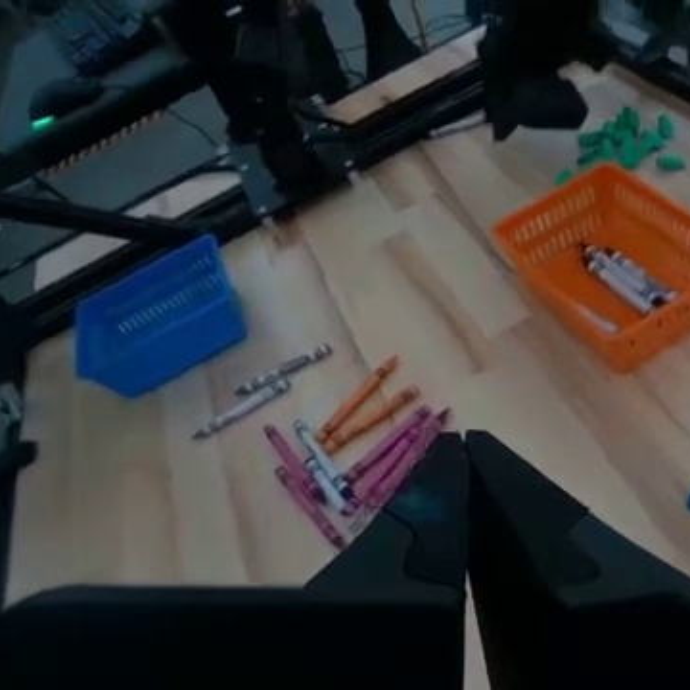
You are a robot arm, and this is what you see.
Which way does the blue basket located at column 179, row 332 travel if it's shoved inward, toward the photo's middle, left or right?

right

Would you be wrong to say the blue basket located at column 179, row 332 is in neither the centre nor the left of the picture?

yes

